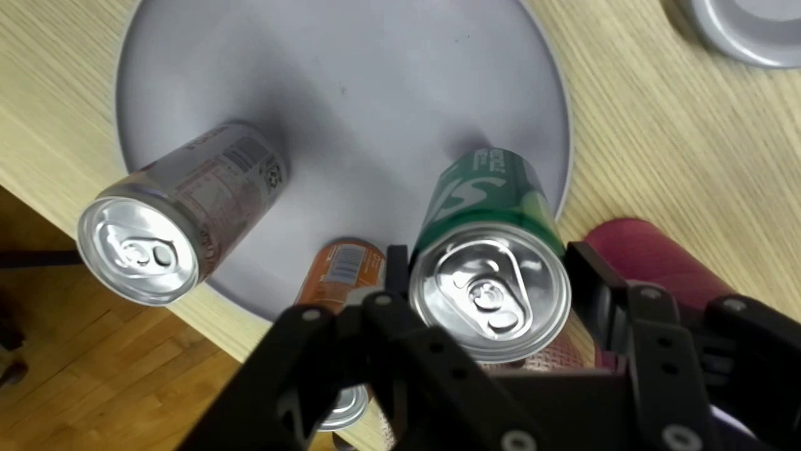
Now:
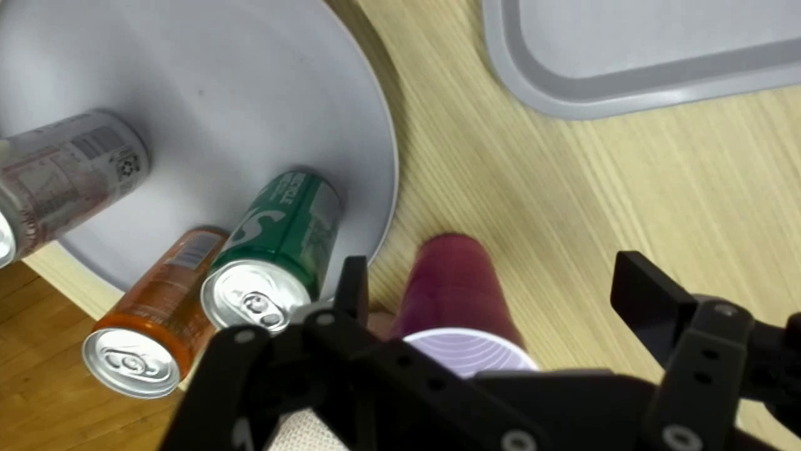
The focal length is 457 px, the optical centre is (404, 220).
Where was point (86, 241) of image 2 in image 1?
hidden
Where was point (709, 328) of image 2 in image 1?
on the gripper
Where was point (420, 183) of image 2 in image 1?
[586, 165]
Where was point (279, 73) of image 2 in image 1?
[432, 57]
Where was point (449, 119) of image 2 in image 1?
[625, 86]
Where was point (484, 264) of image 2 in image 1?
[678, 248]
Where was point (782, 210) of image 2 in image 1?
out of view
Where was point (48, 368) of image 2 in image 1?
[121, 401]
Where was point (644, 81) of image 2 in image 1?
out of view
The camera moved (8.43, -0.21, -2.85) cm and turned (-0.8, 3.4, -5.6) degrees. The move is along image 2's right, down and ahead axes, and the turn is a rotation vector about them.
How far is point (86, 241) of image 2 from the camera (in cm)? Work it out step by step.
Match in image 1: hidden, so can't triangulate
Depth by eye ≈ 33.5 cm
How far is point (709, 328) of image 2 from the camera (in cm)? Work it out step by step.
Match in image 1: it moves with the camera, so can't triangulate
Depth by eye ≈ 10.2 cm
